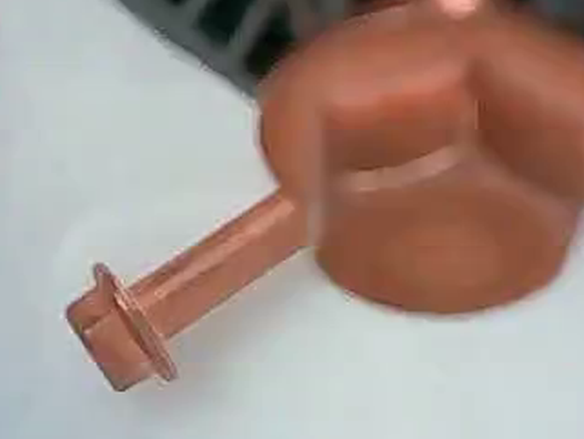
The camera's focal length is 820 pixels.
The estimated depth of point (151, 168) from the camera is 289 millimetres.
The real-world distance between point (104, 181) and point (184, 234) is approximately 35 millimetres.
Point (104, 181) sits 289 millimetres from the camera.
